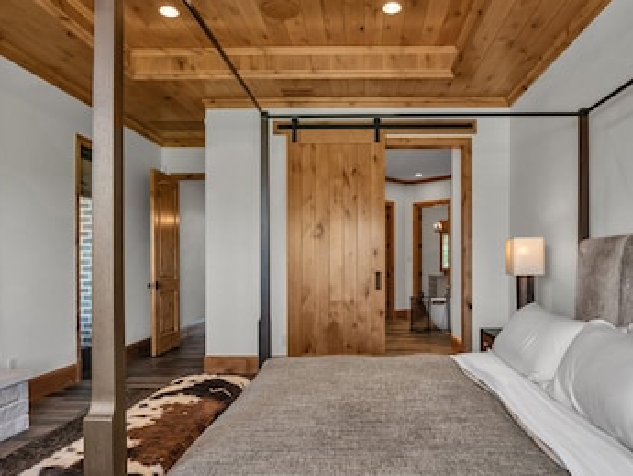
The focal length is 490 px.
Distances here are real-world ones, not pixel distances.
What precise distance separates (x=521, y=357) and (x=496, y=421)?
79cm

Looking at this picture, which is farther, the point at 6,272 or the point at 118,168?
the point at 6,272

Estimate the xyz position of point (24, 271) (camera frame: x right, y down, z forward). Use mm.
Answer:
(-2276, 277, 4151)

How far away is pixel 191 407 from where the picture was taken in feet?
6.77

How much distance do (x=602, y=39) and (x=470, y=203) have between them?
6.87ft

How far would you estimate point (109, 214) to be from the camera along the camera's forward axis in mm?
1295

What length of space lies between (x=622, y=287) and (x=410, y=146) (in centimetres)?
296

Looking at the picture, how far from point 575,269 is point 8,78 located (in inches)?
172

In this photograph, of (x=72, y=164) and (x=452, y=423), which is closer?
(x=452, y=423)

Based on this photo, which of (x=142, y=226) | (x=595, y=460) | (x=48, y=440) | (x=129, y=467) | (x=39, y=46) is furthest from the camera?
(x=142, y=226)

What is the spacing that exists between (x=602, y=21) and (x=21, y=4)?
138 inches

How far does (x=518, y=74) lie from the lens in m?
4.07

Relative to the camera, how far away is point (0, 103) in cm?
398

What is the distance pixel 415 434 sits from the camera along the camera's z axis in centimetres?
154

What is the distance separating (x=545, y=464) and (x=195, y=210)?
297 inches

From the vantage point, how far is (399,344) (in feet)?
20.9

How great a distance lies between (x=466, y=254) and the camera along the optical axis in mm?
4769

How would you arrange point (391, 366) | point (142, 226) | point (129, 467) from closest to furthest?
point (129, 467) → point (391, 366) → point (142, 226)

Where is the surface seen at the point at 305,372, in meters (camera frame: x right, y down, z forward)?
(-0.04, 0.66, 2.41)

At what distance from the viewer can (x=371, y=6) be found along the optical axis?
11.1ft

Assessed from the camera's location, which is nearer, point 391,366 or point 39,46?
point 391,366

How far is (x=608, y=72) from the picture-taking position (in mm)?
2803

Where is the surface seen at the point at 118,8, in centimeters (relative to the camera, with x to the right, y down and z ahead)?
(-50, -59, 137)
